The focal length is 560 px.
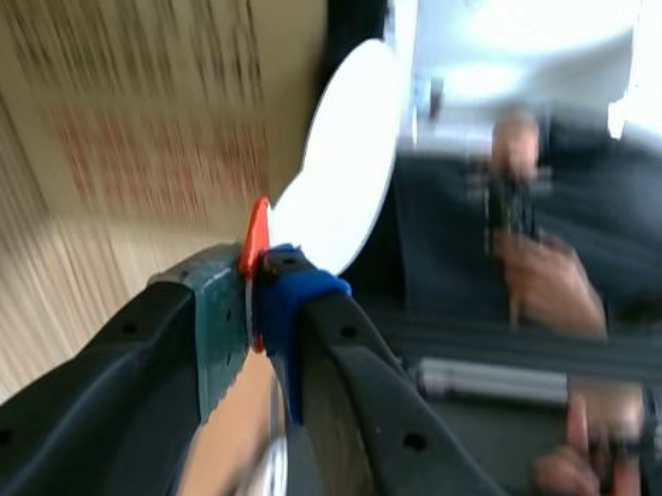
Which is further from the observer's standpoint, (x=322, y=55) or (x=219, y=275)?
(x=322, y=55)

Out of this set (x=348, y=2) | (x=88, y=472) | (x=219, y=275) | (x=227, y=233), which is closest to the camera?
(x=88, y=472)

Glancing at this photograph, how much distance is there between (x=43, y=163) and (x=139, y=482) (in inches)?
5.65

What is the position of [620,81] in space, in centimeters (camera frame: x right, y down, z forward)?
(128.0, -73.9, 249.6)

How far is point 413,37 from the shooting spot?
8.448 feet

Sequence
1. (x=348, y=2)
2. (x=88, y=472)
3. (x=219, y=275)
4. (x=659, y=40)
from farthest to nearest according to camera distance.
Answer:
1. (x=659, y=40)
2. (x=348, y=2)
3. (x=219, y=275)
4. (x=88, y=472)

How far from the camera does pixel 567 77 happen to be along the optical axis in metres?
2.642

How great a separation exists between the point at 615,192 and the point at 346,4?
35.73 inches

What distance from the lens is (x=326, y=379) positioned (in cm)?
7.9

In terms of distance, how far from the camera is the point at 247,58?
0.145m

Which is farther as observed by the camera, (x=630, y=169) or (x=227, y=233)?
(x=630, y=169)

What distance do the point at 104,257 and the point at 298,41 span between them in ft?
0.510

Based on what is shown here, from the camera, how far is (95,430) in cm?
6.5

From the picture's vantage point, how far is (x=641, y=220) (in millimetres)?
918

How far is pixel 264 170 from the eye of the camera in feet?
0.551

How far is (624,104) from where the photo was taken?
2449 mm

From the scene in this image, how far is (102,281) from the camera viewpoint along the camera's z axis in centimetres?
25.0

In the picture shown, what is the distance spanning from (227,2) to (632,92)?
2718mm

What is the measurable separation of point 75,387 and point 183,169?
116 millimetres

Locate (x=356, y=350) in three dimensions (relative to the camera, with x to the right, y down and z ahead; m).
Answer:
(0.004, 0.014, 0.078)

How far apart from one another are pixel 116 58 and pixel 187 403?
0.347 ft

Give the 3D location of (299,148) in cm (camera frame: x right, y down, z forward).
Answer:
(-0.9, -2.9, 16.0)

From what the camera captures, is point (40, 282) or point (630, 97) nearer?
point (40, 282)
